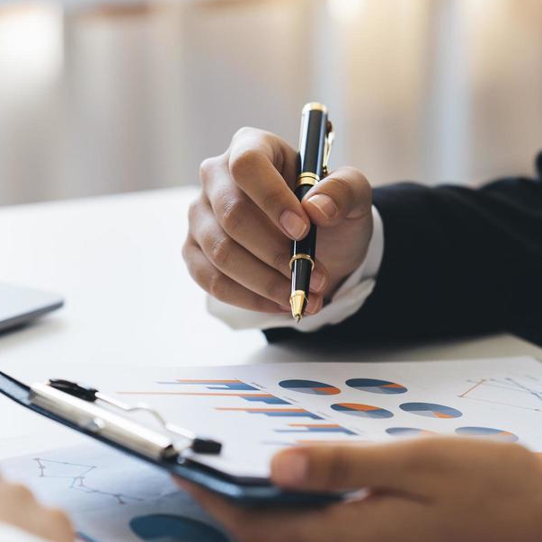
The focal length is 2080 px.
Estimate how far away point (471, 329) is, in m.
1.05
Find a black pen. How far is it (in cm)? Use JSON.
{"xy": [305, 182], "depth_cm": 102.0}
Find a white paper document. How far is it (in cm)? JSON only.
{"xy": [422, 410], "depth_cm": 89.9}
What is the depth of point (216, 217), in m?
1.01
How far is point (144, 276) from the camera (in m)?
1.15
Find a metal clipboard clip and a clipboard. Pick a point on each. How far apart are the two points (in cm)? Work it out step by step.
Metal clipboard clip: at (119, 421), depth: about 81.3 cm
Clipboard: at (141, 437), depth: about 80.1 cm
Difference across the image: about 1.1 cm
Depth difference = 81.3 - 80.1 = 1.2 cm
Distance = sqrt(difference across the image^2 + depth difference^2) = sqrt(1.1^2 + 1.2^2) = 1.6 cm
